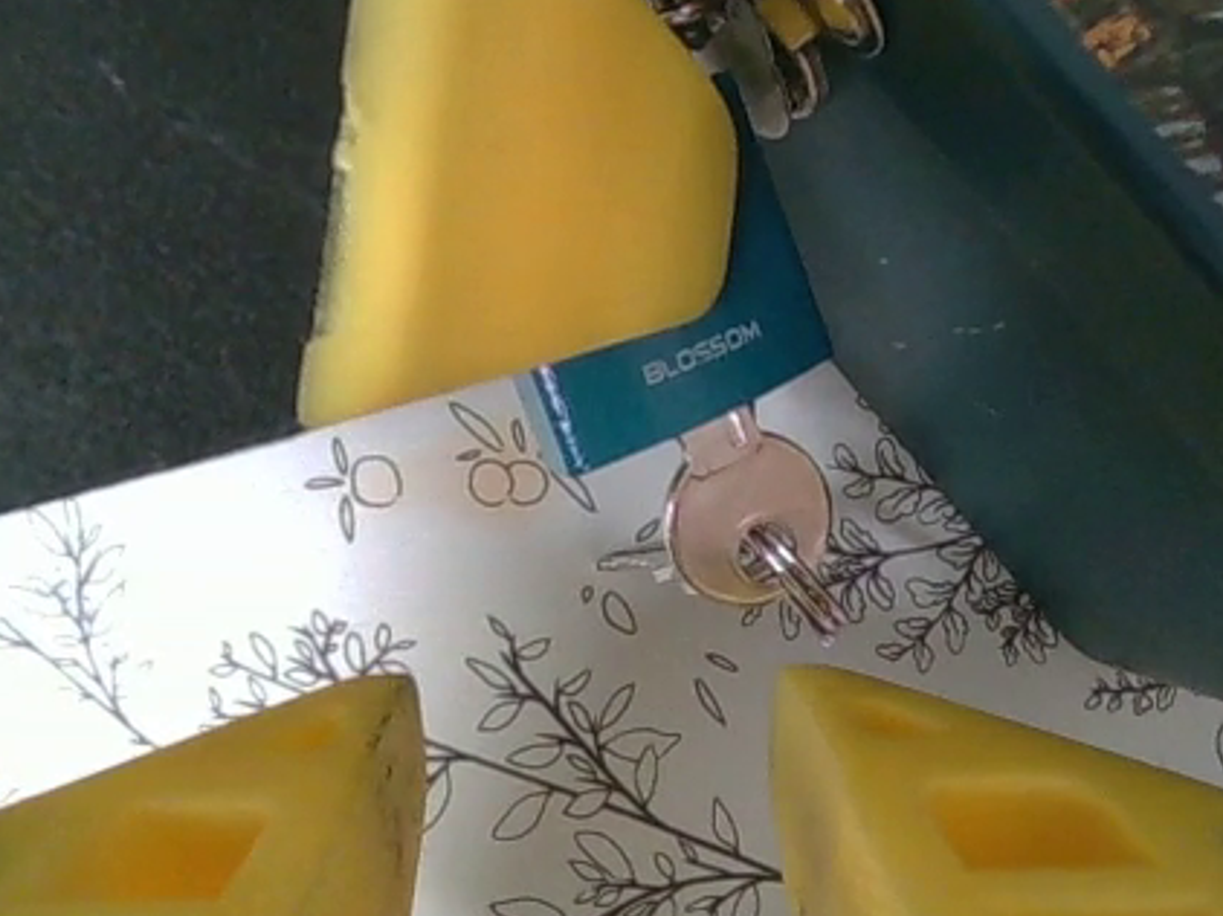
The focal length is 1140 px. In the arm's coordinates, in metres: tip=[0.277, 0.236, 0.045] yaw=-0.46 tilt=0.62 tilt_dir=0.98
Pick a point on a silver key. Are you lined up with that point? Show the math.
Silver key: at (746, 520)
Going straight down, the gripper lands at: (570, 666)
Error right in the picture ≈ 0.020 m
Error up in the picture ≈ 0.016 m
Picture right, in the arm's axes = (cos(yaw), sin(yaw)) = (cos(-0.46), sin(-0.46)) = (0.896, -0.444)
Picture up, in the arm's axes = (-sin(yaw), cos(yaw)) = (0.444, 0.896)
Move = error right × picture right + error up × picture up = 0.020 × (0.896, -0.444) + 0.016 × (0.444, 0.896) = (0.025, 0.005) m
New position = tip + move = (0.277, 0.236) + (0.025, 0.005) = (0.302, 0.241) m
Length of the move = √(0.025² + 0.005²) = 0.025 m
Lined up (within 0.02 m)? 0.025 ≥ 0.02, so no
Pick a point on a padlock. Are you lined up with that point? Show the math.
Padlock: at (665, 381)
Going straight down, the gripper lands at: (570, 666)
Error right in the picture ≈ 0.003 m
Error up in the picture ≈ 0.027 m
Picture right, in the arm's axes = (cos(yaw), sin(yaw)) = (cos(-0.46), sin(-0.46)) = (0.896, -0.444)
Picture up, in the arm's axes = (-sin(yaw), cos(yaw)) = (0.444, 0.896)
Move = error right × picture right + error up × picture up = 0.003 × (0.896, -0.444) + 0.027 × (0.444, 0.896) = (0.015, 0.023) m
New position = tip + move = (0.277, 0.236) + (0.015, 0.023) = (0.292, 0.259) m
Length of the move = √(0.015² + 0.023²) = 0.027 m
Lined up (within 0.02 m)? 0.027 ≥ 0.02, so no
